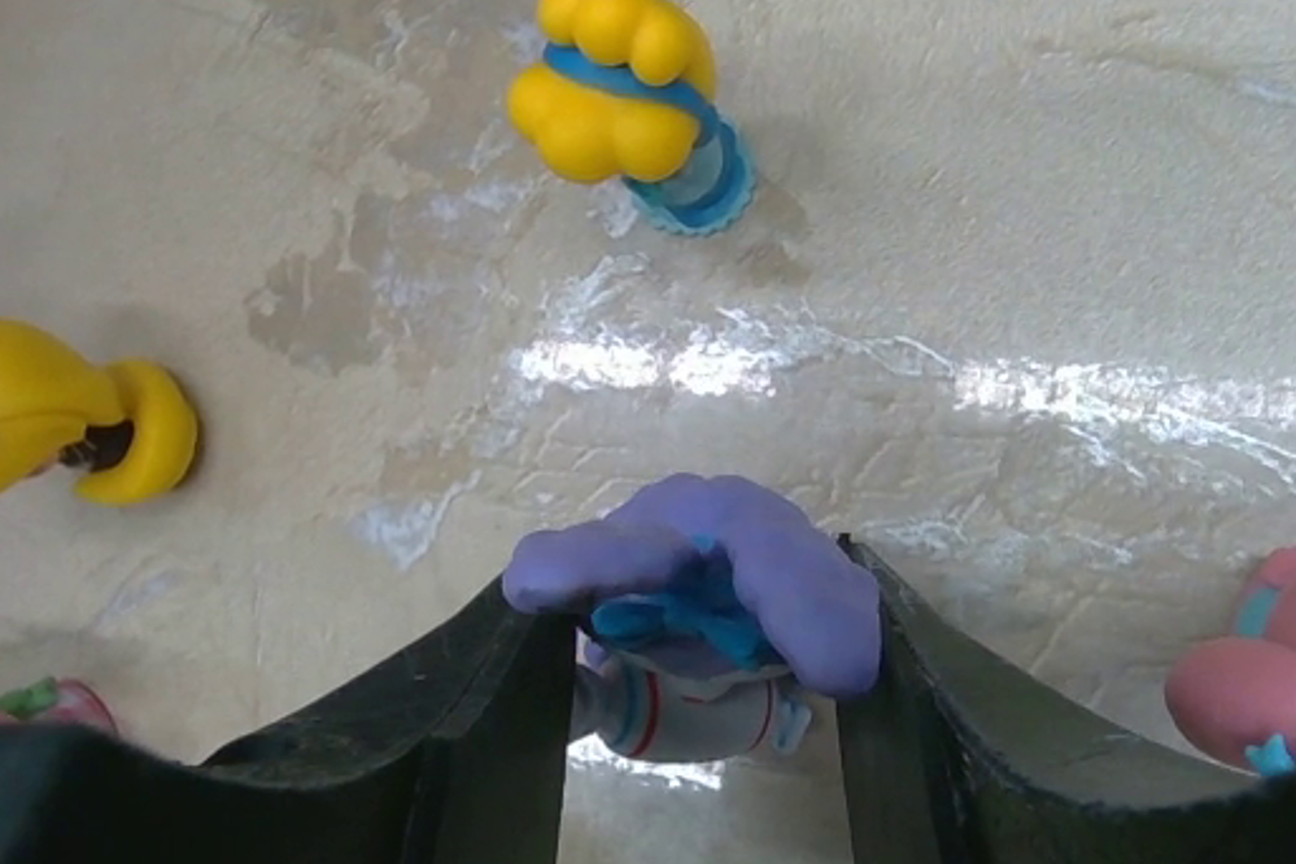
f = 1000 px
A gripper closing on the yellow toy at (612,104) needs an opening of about 26 mm.
